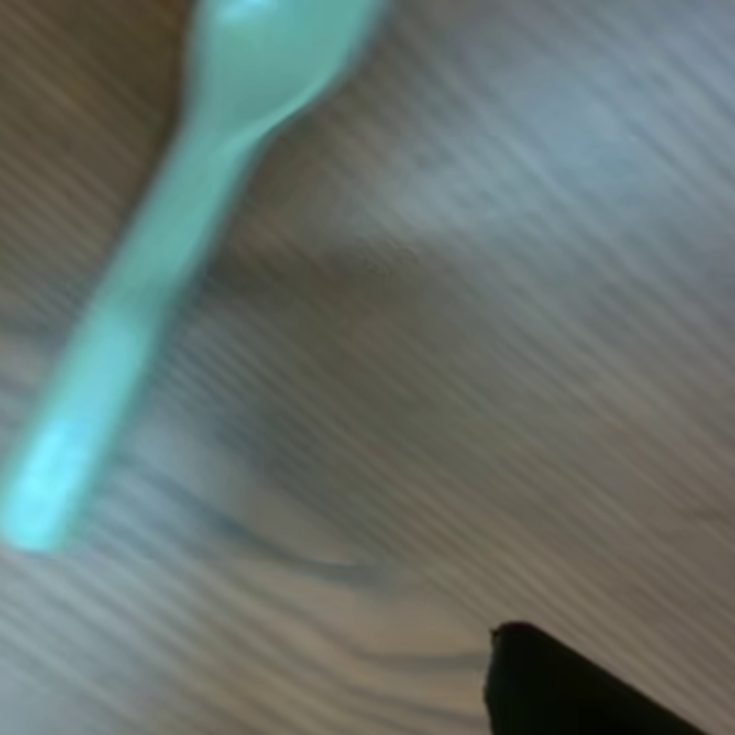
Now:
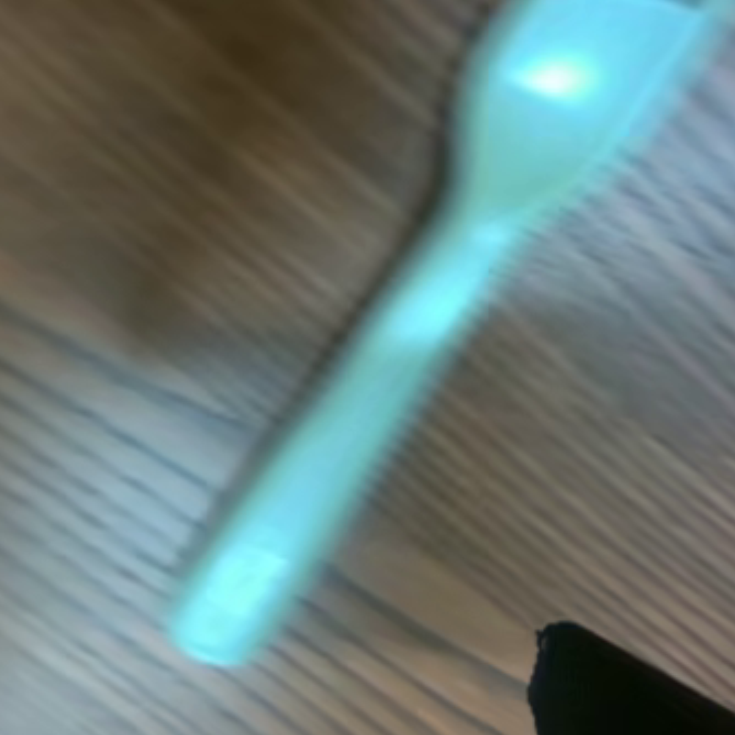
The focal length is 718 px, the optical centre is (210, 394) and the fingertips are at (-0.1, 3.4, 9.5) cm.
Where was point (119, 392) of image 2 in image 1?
out of view
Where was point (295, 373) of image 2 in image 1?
[90, 276]
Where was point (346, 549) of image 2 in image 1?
[148, 440]
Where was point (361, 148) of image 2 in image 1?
[132, 64]
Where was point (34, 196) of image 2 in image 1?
out of view
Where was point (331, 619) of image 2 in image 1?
[143, 508]
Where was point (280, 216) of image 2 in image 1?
[67, 130]
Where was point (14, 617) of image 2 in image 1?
out of view
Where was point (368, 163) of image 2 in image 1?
[138, 79]
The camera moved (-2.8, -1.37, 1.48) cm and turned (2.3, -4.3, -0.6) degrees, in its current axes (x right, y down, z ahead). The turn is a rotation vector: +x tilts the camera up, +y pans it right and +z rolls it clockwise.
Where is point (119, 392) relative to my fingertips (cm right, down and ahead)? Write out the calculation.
Same point in image 1: out of view, so can't triangulate
Depth ≈ 13.8 cm
Right of the camera = (x − centre x) × depth ÷ focal length = (119 − 210) × 13.8 ÷ 718 = -1.7 cm
Down from the camera = (y − centre y) × depth ÷ focal length = (392 − 394) × 13.8 ÷ 718 = 0.0 cm
From the fingertips = (right, down, depth) − fingertips = (-1.7, 0.0, 13.8) − (-0.1, 3.4, 9.5) = (-1.6, -3.4, 4.3) cm
Is that point where the fingertips would close? no
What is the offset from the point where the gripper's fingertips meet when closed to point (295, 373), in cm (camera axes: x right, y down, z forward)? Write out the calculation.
Same point in image 1: (90, 276)
Lens distortion: small
With the camera's turn undone = (90, 276) rotated by (-2.3, 4.3, 0.6) degrees = (146, 305)
Disparity in x = 146 − 295 = -149 px
Pixels from centre = 146 − 210 = -64 px
Depth = (focal length × move right − pixels from centre × move ahead) ÷ disparity = (718 × (-2.8) − (-64) × 1.48) ÷ (-149) = (-2010.4 − (-94.72)) ÷ (-149) = -1915.68 ÷ (-149) = 12.9 cm
Right of the camera = (x − centre x) × depth ÷ focal length = (295 − 210) × 12.9 ÷ 718 = 1.5 cm
Down from the camera = (y − centre y) × depth ÷ focal length = (373 − 394) × 12.9 ÷ 718 = -0.4 cm
From the fingertips = (right, down, depth) − fingertips = (1.5, -0.4, 12.9) − (-0.1, 3.4, 9.5) = (1.6, -3.8, 3.4) cm
Is that point where the fingertips would close? no
